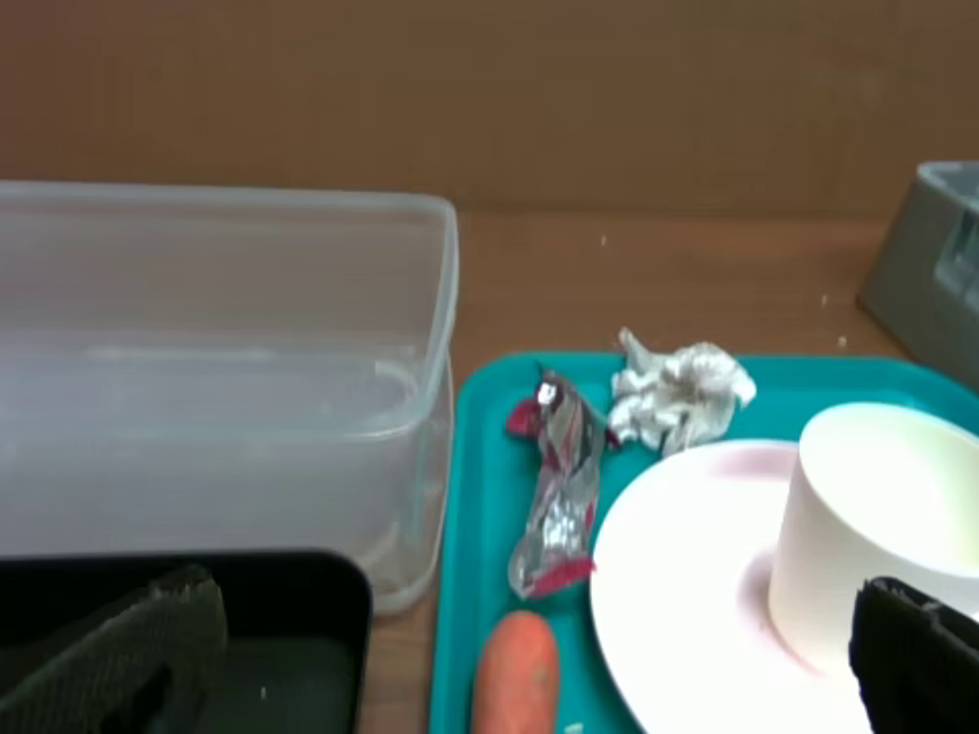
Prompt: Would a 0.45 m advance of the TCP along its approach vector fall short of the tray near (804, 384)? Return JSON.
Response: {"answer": false}

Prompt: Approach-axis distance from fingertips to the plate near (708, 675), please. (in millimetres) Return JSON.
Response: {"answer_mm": 103}

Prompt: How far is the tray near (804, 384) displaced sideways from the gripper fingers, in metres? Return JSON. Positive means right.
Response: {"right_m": 0.162}

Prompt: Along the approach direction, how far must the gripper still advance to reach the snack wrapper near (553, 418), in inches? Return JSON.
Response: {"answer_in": 7.4}

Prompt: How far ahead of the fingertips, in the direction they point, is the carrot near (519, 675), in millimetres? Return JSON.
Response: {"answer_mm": 84}

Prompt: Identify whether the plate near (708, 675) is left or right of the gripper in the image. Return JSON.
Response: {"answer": "right"}

